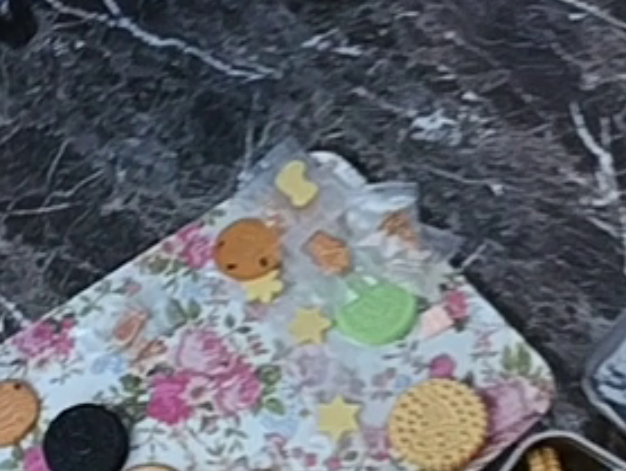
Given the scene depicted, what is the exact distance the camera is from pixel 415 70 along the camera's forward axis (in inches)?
20.17

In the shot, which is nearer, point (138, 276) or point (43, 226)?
point (138, 276)

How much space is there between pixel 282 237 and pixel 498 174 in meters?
0.136

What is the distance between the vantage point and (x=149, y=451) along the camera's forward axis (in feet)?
1.270

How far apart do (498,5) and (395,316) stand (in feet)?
0.868

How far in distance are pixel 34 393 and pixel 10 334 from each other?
0.050m

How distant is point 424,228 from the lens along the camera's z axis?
412 millimetres

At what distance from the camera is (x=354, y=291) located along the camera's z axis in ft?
1.352

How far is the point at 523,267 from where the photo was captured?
1.375 feet

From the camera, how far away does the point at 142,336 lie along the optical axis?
42.5 centimetres

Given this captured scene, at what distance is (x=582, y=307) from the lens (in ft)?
1.313

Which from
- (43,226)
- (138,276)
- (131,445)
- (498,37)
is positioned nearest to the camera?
(131,445)

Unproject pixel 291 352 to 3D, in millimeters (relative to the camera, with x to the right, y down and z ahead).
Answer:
(-11, 62, 407)

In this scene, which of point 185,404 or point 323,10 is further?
point 323,10

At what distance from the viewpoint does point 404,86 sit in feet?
1.660

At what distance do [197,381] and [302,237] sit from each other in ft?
0.324

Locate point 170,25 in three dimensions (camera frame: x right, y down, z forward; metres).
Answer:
(-0.111, -0.162, 0.578)

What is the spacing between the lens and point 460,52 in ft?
1.693

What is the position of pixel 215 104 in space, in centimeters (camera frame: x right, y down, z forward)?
(-6.7, -8.9, 52.2)

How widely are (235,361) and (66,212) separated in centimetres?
16.5

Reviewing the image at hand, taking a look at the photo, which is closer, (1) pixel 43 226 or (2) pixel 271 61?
(1) pixel 43 226

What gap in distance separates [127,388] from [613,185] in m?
0.303

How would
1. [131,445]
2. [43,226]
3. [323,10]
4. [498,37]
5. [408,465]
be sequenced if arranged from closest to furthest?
[408,465], [131,445], [43,226], [498,37], [323,10]
